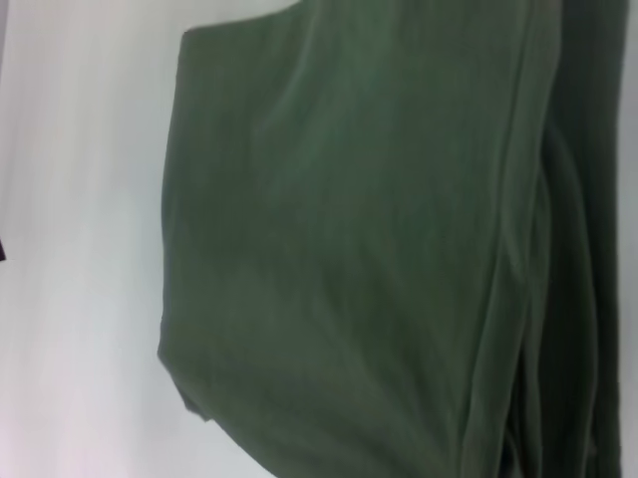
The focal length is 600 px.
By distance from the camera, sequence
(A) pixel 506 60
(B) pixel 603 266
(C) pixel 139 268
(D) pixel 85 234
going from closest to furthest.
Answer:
(B) pixel 603 266, (A) pixel 506 60, (C) pixel 139 268, (D) pixel 85 234

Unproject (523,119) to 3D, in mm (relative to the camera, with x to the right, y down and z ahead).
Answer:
(80, -49, 245)

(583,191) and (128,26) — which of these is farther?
(128,26)

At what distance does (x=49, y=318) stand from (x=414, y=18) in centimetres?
46.4

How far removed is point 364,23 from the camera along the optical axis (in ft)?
1.036

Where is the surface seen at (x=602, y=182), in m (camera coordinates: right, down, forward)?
(0.101, -0.021, 0.222)

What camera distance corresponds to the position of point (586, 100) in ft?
0.751

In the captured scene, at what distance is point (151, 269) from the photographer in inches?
18.06

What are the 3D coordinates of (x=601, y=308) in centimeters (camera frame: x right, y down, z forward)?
(9.9, 2.4, 21.9)

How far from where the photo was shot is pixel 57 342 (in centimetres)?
56.9

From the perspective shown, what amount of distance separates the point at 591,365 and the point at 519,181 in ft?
0.246

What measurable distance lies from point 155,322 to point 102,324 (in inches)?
3.33

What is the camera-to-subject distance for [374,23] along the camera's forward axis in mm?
310

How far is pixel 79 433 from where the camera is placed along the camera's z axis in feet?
1.708

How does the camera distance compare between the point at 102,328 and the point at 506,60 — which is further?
the point at 102,328

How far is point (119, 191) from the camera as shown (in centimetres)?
50.5

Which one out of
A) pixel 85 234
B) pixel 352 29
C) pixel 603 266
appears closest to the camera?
pixel 603 266

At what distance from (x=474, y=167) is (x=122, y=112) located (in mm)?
352

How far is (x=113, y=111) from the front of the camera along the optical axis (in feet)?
1.716

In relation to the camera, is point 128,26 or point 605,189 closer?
point 605,189

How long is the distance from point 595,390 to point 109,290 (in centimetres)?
39.7

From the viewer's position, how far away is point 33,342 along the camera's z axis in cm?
61.2

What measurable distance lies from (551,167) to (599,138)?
0.020 m
